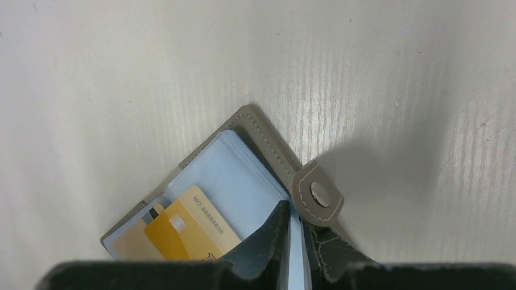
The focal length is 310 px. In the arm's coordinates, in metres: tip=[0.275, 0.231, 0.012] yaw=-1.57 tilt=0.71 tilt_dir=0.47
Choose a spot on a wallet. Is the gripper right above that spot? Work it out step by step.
Wallet: pixel (214, 199)
Where the gripper would land: (301, 199)
Error right in the picture ≈ -0.047 m
Error up in the picture ≈ -0.003 m
Picture right, in the arm's axes = (cos(yaw), sin(yaw)) = (cos(-1.57), sin(-1.57)) = (0.001, -1.000)
Picture up, in the arm's axes = (-sin(yaw), cos(yaw)) = (1.000, 0.001)
Move = error right × picture right + error up × picture up = -0.047 × (0.001, -1.000) + (-0.003) × (1.000, 0.001) = (-0.003, 0.047) m
New position = tip + move = (0.275, 0.231) + (-0.003, 0.047) = (0.272, 0.278) m
Length of the move = √((-0.003)² + 0.047²) = 0.047 m
Lined up (within 0.02 m)? 0.047 ≥ 0.02, so no
